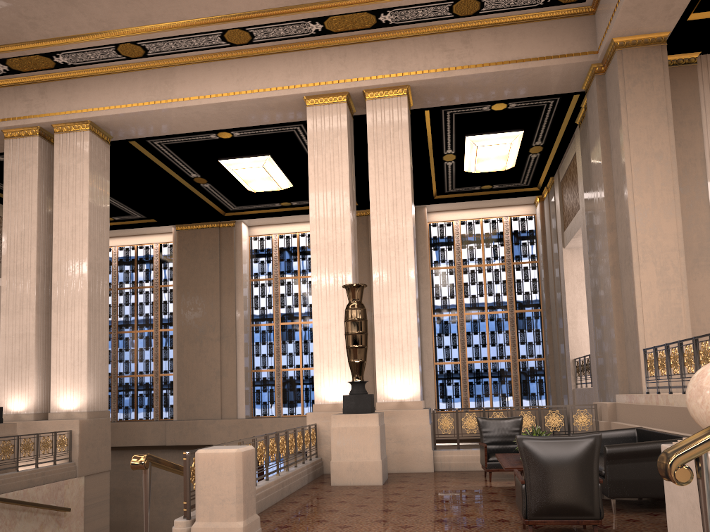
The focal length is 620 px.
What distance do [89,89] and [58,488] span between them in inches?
276

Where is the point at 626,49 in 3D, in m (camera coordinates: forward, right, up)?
(9.62, 4.02, 3.18)

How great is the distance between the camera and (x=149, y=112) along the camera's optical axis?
37.5 ft

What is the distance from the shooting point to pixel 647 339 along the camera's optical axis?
8.72m

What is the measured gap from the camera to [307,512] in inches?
245

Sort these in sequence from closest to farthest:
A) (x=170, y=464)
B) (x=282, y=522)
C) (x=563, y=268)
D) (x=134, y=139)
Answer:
(x=170, y=464), (x=282, y=522), (x=134, y=139), (x=563, y=268)

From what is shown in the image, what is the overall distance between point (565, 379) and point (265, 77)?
9.45 m

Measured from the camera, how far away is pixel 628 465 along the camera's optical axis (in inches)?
223

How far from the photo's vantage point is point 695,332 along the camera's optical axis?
930cm

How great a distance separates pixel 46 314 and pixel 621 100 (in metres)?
10.4

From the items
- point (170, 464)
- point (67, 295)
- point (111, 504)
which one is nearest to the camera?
point (170, 464)

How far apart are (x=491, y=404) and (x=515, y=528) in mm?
11720

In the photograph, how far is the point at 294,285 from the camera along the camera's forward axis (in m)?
18.1

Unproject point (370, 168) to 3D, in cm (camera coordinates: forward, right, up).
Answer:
(1064, 25, 162)

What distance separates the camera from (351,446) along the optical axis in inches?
322

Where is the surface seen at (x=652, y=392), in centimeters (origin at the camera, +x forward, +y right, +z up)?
(856, 417, -176)

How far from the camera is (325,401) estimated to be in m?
9.97

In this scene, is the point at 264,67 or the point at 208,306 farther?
the point at 208,306

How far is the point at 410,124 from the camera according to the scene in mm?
12264

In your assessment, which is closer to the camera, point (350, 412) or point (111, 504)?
point (350, 412)

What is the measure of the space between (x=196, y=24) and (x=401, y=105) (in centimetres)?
354

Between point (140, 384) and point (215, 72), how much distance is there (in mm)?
10597

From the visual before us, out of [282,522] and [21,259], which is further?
[21,259]
